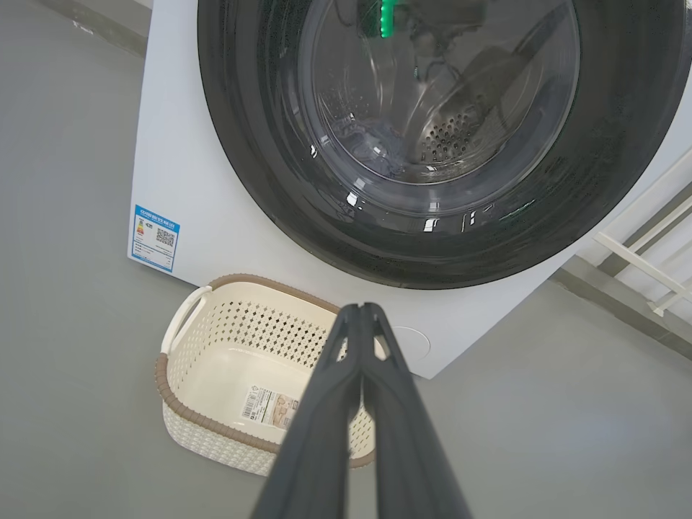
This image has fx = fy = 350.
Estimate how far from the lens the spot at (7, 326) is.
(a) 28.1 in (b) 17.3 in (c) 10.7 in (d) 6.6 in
(b)
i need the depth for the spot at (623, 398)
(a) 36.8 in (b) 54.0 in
(a)
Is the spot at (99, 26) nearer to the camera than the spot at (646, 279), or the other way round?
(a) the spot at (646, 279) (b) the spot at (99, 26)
(b)
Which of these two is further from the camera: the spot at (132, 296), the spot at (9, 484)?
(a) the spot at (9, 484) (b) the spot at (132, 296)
(b)
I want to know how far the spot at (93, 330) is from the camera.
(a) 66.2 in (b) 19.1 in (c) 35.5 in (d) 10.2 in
(b)
